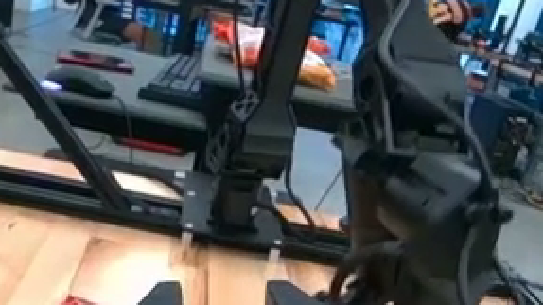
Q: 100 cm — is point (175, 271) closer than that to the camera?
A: yes
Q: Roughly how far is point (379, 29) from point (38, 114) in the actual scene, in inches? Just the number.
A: 15.8
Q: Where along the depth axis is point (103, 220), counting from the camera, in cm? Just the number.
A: 71.7
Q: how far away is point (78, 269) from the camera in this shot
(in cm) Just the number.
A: 59.8
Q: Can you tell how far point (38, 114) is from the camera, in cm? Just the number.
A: 68.8
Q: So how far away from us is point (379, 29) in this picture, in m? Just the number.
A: 0.500
